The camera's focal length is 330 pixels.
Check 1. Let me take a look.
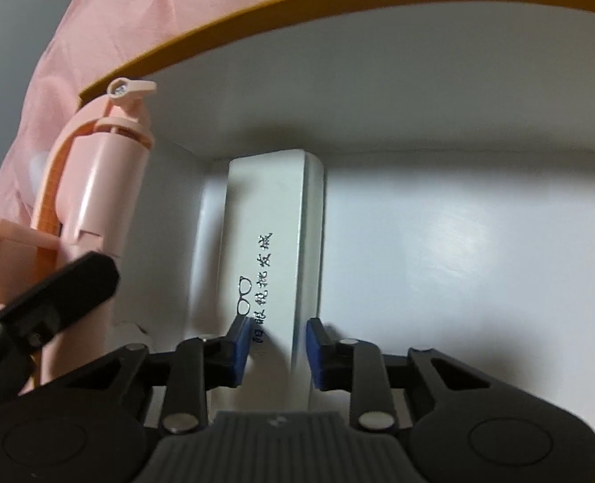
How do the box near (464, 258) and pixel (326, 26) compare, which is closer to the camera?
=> pixel (326, 26)
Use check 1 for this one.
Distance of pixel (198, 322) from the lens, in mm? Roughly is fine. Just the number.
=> 205
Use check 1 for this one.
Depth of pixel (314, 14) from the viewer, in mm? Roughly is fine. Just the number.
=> 81
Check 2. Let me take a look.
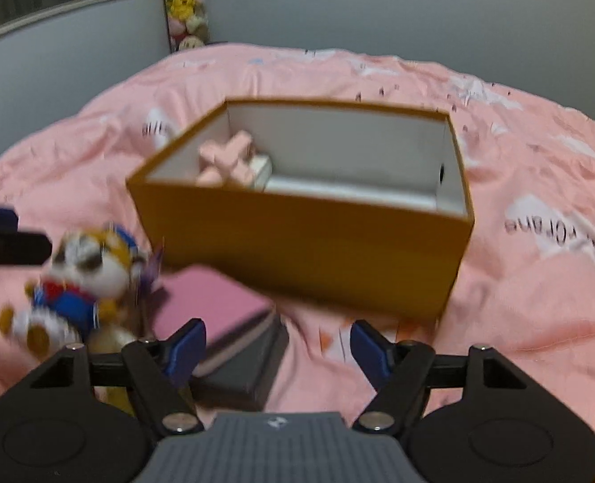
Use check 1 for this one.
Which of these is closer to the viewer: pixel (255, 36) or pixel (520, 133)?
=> pixel (255, 36)
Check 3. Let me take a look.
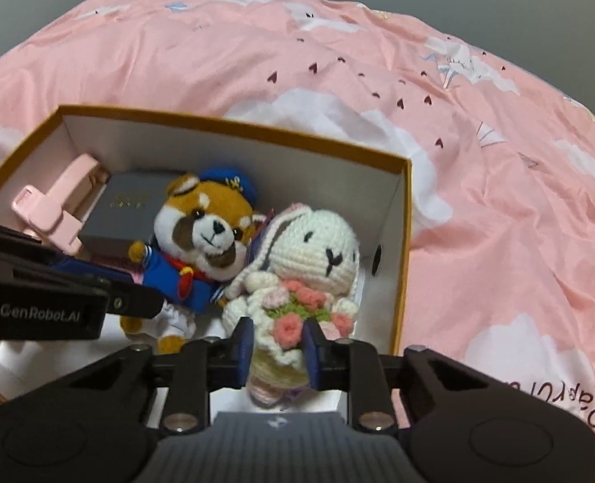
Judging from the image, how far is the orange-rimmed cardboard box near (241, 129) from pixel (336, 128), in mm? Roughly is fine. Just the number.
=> 131
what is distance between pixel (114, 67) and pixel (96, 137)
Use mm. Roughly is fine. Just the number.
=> 140
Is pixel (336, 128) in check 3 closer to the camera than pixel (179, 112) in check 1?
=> no
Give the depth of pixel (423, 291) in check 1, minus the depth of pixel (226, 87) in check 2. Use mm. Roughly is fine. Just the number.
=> -366
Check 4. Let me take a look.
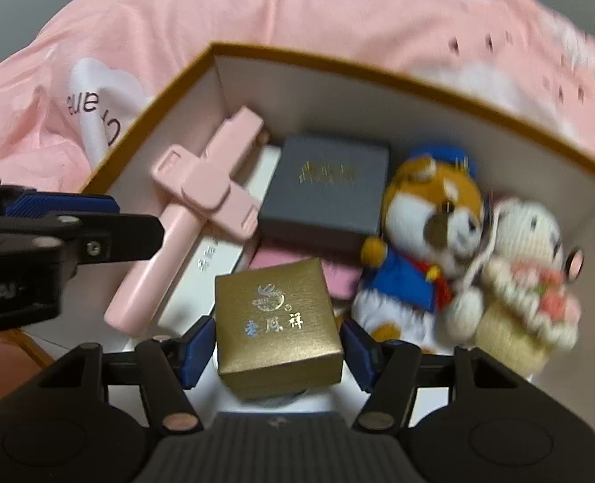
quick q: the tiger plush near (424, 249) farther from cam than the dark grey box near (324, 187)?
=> no
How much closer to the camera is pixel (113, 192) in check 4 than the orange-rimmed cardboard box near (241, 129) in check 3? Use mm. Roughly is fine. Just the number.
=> 48
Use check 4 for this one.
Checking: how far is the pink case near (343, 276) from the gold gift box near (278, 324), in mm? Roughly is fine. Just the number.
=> 86
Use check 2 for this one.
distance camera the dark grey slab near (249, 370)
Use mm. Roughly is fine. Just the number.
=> 209
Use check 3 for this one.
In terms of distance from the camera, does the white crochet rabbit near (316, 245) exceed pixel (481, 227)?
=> no
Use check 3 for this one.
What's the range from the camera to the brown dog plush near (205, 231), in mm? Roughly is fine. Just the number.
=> 199
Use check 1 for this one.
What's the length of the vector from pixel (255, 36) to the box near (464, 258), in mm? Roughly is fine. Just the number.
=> 132
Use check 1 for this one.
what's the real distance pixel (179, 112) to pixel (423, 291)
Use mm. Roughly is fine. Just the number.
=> 148
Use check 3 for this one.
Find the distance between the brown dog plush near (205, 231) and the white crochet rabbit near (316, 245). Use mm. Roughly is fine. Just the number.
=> 68
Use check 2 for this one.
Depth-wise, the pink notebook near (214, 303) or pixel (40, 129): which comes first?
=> pink notebook near (214, 303)
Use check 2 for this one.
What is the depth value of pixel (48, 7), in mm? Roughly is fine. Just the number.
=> 980
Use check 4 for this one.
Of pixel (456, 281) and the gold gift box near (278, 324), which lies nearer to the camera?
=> gold gift box near (278, 324)
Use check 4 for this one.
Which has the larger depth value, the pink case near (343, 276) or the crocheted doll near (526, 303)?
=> pink case
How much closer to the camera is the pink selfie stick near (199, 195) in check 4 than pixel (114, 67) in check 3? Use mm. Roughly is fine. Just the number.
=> 122
